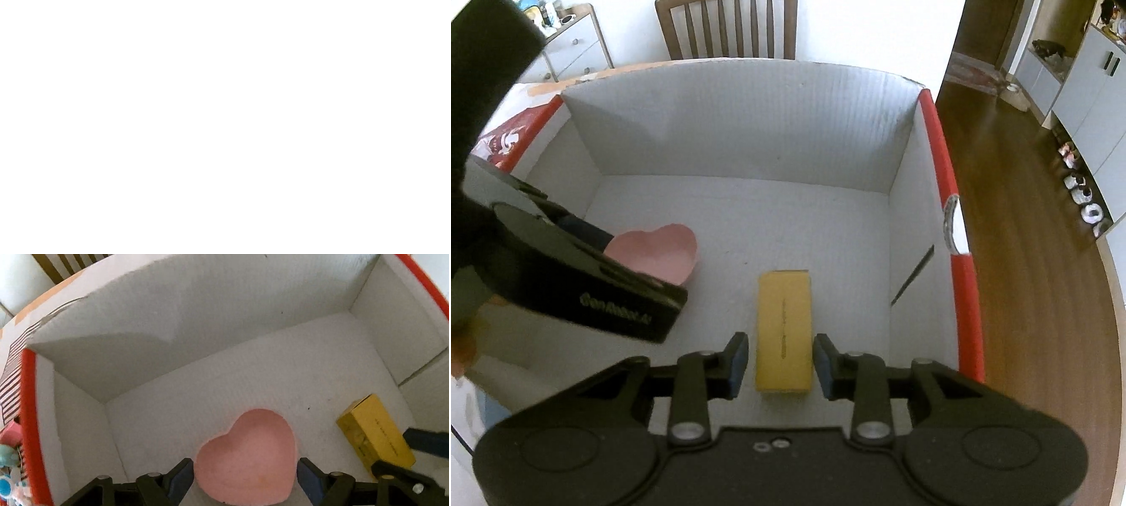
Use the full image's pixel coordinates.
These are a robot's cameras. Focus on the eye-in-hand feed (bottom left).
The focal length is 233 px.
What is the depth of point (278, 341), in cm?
20.4
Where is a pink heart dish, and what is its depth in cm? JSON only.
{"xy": [248, 464], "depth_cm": 15.5}
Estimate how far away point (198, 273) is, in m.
0.117
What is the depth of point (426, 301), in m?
0.124
